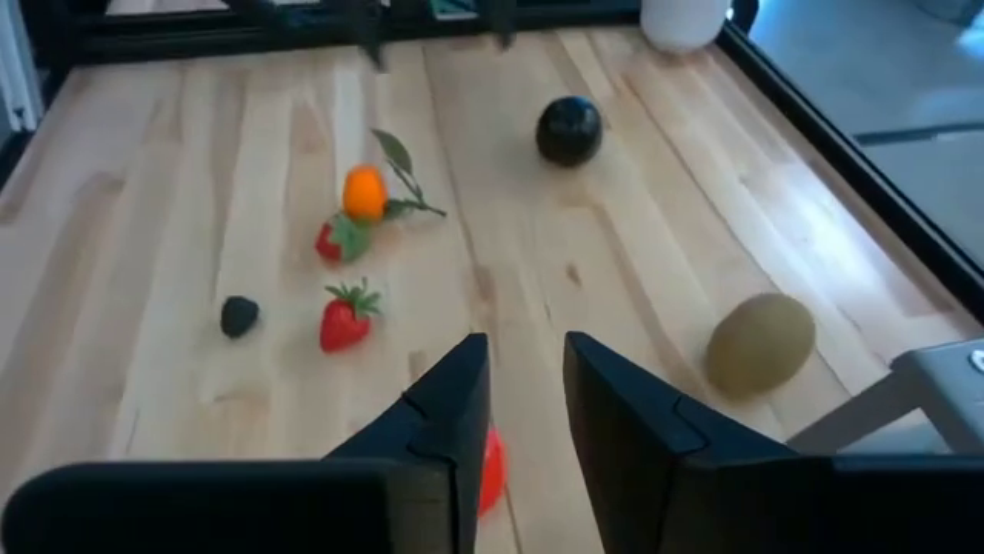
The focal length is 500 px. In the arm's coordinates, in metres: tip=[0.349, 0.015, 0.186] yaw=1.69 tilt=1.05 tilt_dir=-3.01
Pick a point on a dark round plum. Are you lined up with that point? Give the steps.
Dark round plum: pixel (569, 125)
Spot straight below the gripper: (521, 551)
Error right in the picture ≈ 0.051 m
Error up in the picture ≈ 0.309 m
Picture right, in the arm's axes = (cos(yaw), sin(yaw)) = (cos(1.69), sin(1.69)) = (-0.119, 0.993)
Picture up, in the arm's axes = (-sin(yaw), cos(yaw)) = (-0.993, -0.119)
Move = error right * picture right + error up * picture up = 0.051 * (-0.119, 0.993) + 0.309 * (-0.993, -0.119) = (-0.313, 0.014) m
New position = tip + move = (0.349, 0.015) + (-0.313, 0.014) = (0.036, 0.029) m
Length of the move = sqrt((-0.313)^2 + 0.014^2) = 0.313 m
Lined up (within 0.02 m)? 0.313 >= 0.02, so no
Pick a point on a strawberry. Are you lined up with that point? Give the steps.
Strawberry: pixel (346, 322)
Spot straight below the gripper: (521, 551)
Error right in the picture ≈ -0.106 m
Error up in the picture ≈ 0.122 m
Picture right, in the arm's axes = (cos(yaw), sin(yaw)) = (cos(1.69), sin(1.69)) = (-0.119, 0.993)
Picture up, in the arm's axes = (-sin(yaw), cos(yaw)) = (-0.993, -0.119)
Move = error right * picture right + error up * picture up = -0.106 * (-0.119, 0.993) + 0.122 * (-0.993, -0.119) = (-0.109, -0.120) m
New position = tip + move = (0.349, 0.015) + (-0.109, -0.120) = (0.240, -0.105) m
Length of the move = sqrt((-0.109)^2 + (-0.120)^2) = 0.162 m
Lined up (within 0.02 m)? 0.162 >= 0.02, so no
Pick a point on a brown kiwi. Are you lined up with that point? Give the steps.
Brown kiwi: pixel (763, 339)
Spot straight below the gripper: (521, 551)
Error right in the picture ≈ 0.146 m
Error up in the picture ≈ 0.103 m
Picture right, in the arm's axes = (cos(yaw), sin(yaw)) = (cos(1.69), sin(1.69)) = (-0.119, 0.993)
Picture up, in the arm's axes = (-sin(yaw), cos(yaw)) = (-0.993, -0.119)
Move = error right * picture right + error up * picture up = 0.146 * (-0.119, 0.993) + 0.103 * (-0.993, -0.119) = (-0.120, 0.133) m
New position = tip + move = (0.349, 0.015) + (-0.120, 0.133) = (0.229, 0.148) m
Length of the move = sqrt((-0.120)^2 + 0.133^2) = 0.179 m
Lined up (within 0.02 m)? 0.179 >= 0.02, so no
